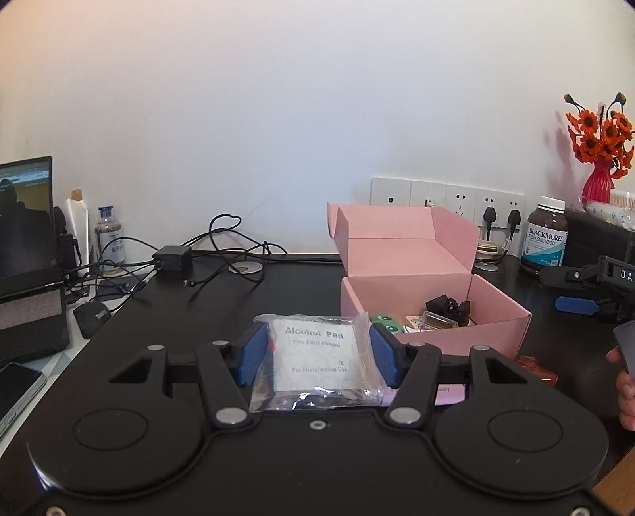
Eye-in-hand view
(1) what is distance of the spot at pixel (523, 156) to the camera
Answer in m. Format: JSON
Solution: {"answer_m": 0.585}
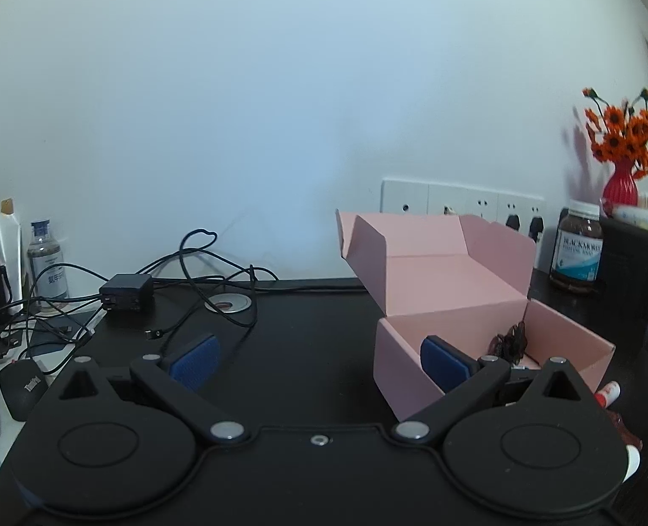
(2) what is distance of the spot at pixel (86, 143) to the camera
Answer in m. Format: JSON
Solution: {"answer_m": 0.370}
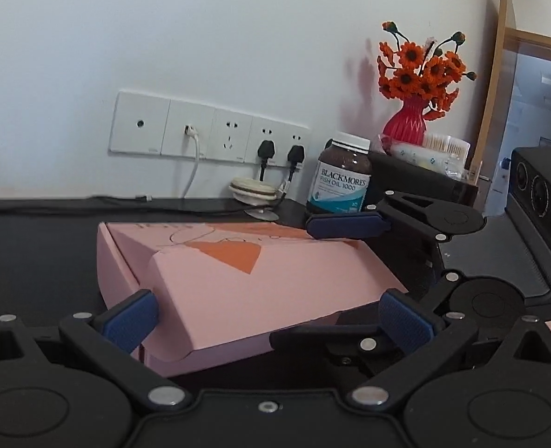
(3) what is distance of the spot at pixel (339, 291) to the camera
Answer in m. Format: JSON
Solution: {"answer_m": 0.195}
